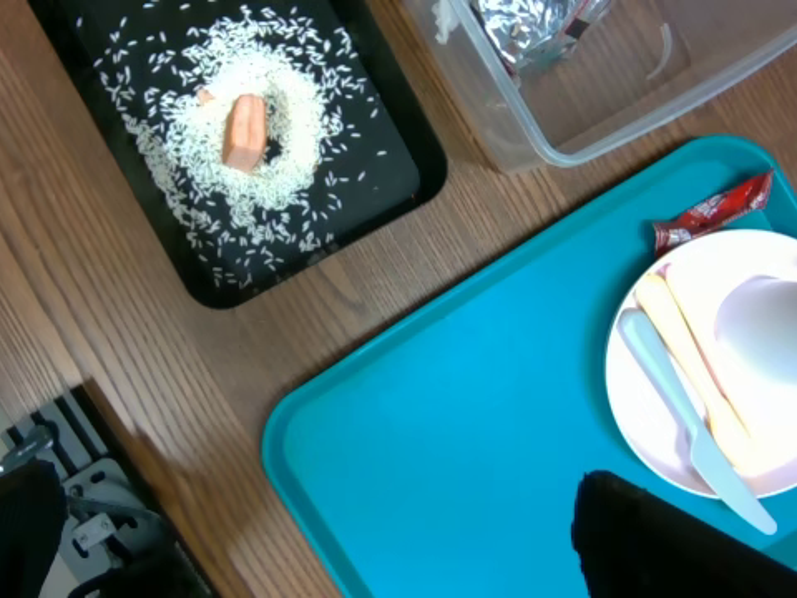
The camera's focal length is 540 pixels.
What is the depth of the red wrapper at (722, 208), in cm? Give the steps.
Actual size ≈ 8.4 cm
Edges: (657, 239), (771, 187)
Apparent size = √((771 − 657)² + (239 − 187)²) = 125 px
Distance = focal length × actual size / apparent size = 540 × 8.4 / 125 = 36.3 cm
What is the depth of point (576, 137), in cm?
37.9
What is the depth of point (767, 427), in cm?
38.0
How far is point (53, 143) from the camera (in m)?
0.375
